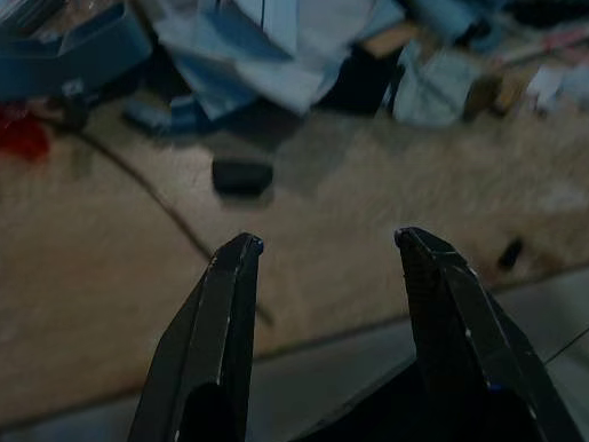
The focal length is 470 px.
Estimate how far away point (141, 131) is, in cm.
28.7
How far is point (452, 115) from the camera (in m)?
0.319
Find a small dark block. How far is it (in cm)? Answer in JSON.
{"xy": [241, 175], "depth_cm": 25.7}
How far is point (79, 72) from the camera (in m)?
0.275
